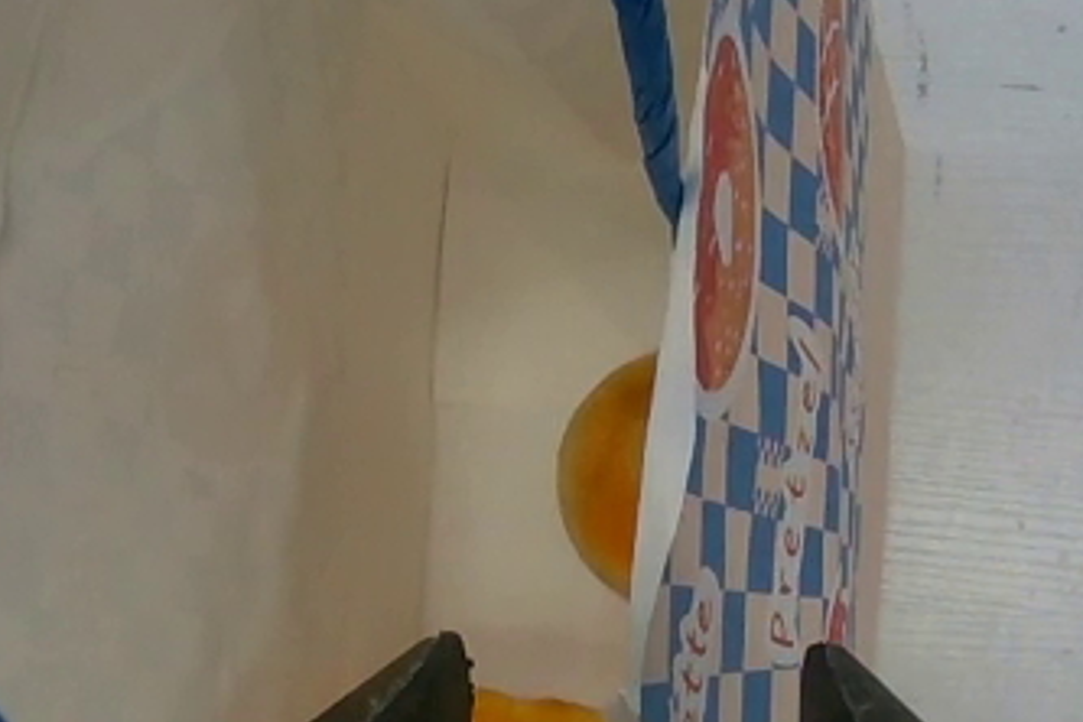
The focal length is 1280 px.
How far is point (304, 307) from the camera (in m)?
0.337
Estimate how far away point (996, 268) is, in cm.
40.5
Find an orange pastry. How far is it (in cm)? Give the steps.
Location: (606, 430)
Edges: (589, 567), (611, 373)
Span in pixels = √((611 − 589)² + (567 − 373)²) = 195 px
True span ≈ 5.9 cm
Distance = focal length × true span ÷ span in pixels = 1280 × 5.9 ÷ 195 = 38.7 cm
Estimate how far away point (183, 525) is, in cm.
29.4
